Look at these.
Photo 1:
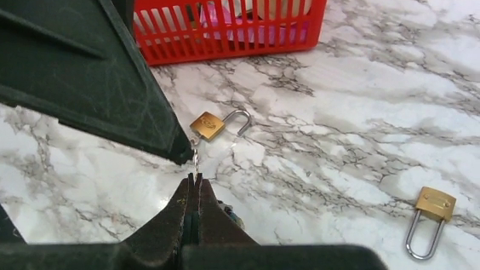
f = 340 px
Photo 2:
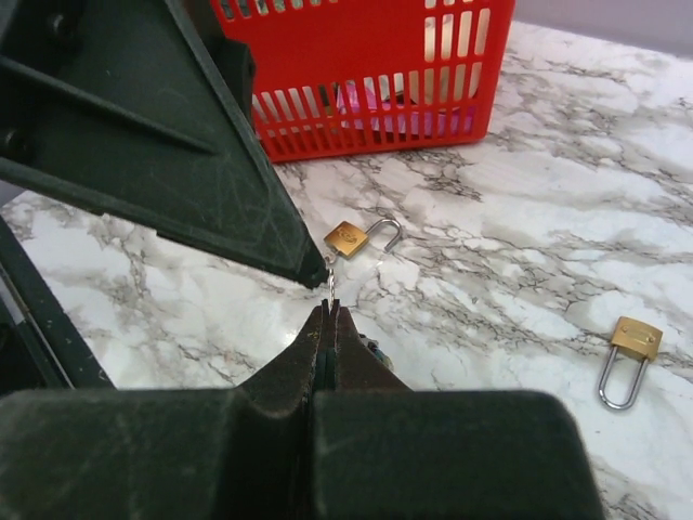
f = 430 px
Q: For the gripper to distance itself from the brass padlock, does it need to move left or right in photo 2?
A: Left
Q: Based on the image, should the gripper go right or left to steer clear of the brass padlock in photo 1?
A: Left
